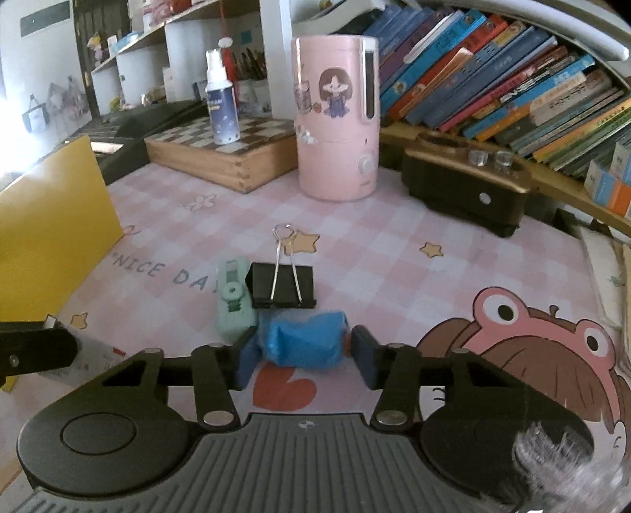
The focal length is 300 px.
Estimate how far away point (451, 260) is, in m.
0.214
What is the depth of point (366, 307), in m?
0.186
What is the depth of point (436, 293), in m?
0.189
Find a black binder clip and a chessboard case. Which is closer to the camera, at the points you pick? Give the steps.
Black binder clip: at (281, 285), depth ~ 17.7 cm
Chessboard case: at (244, 164), depth ~ 29.9 cm
Compare the depths: 17.7 < 29.9
Answer: black binder clip
